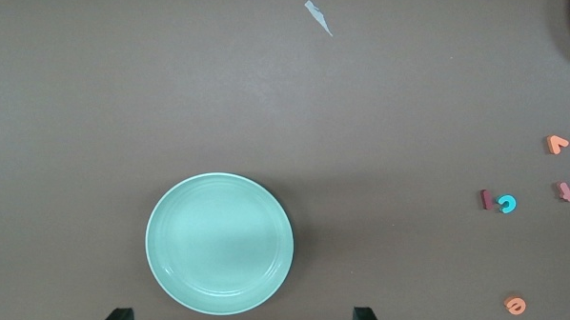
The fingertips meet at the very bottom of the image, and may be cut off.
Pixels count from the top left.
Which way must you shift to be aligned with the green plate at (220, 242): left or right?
Aligning the TCP with the green plate at (220, 242) requires a shift to the left.

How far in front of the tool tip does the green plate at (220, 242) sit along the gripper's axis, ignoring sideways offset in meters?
In the pointing direction, the distance still to close between the jaws and the green plate at (220, 242) is 0.343 m.

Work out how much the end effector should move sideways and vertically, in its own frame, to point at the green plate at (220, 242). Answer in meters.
In the end effector's frame, pointing the fingers straight at the green plate at (220, 242) calls for a shift of 0.056 m to the left and 0.059 m down.

